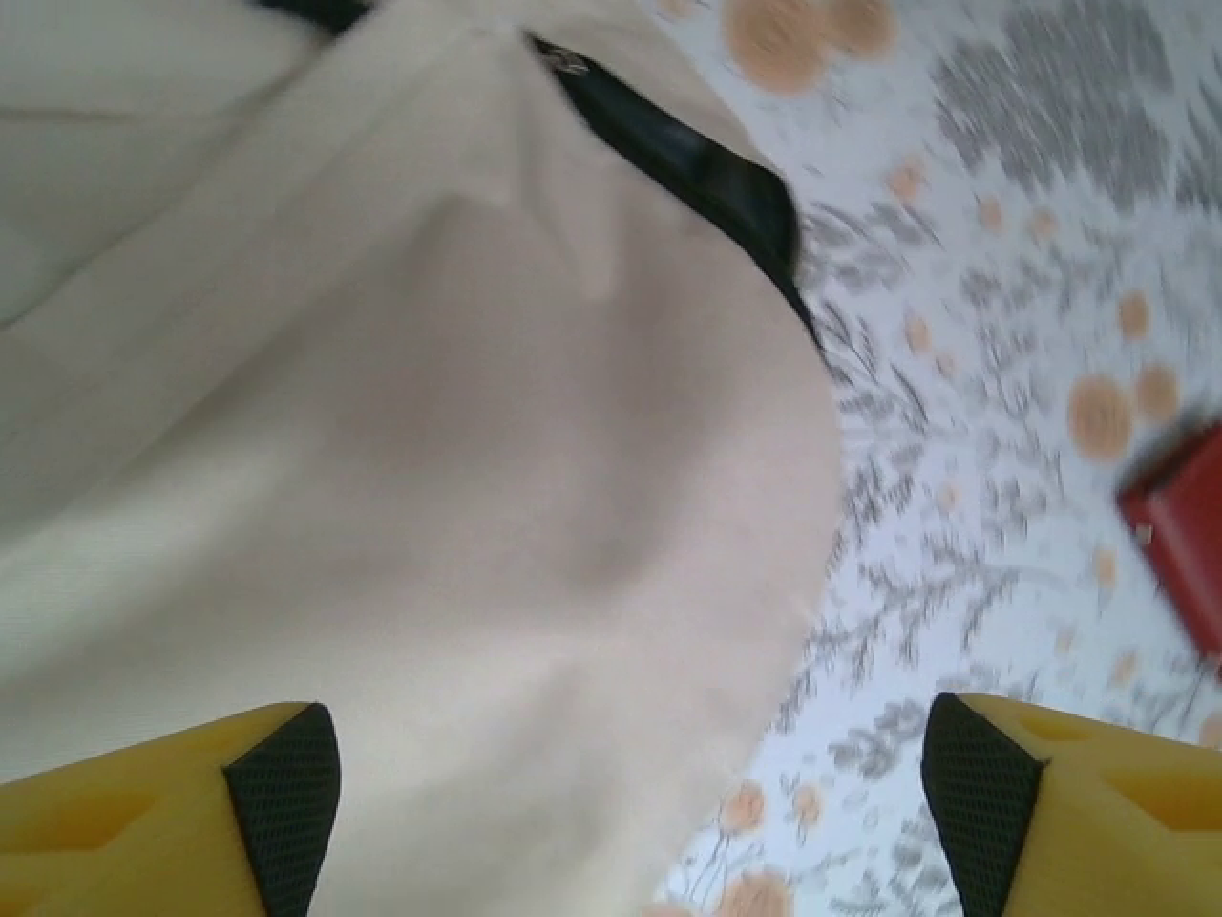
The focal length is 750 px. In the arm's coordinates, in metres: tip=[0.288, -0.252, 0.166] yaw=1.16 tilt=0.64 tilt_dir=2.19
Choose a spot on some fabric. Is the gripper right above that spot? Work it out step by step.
Fabric: at (430, 434)
Where the gripper would land: (504, 644)
Error right in the picture ≈ -0.014 m
Error up in the picture ≈ 0.050 m
Picture right, in the arm's axes = (cos(yaw), sin(yaw)) = (cos(1.16), sin(1.16)) = (0.399, 0.917)
Picture up, in the arm's axes = (-sin(yaw), cos(yaw)) = (-0.917, 0.399)
Move = error right · picture right + error up · picture up = -0.014 · (0.399, 0.917) + 0.050 · (-0.917, 0.399) = (-0.051, 0.007) m
Goal = tip + move = (0.288, -0.252) + (-0.051, 0.007) = (0.237, -0.245) m
Length of the move = √((-0.051)² + 0.007²) = 0.051 m
Lined up (within 0.02 m)? 0.051 ≥ 0.02, so no
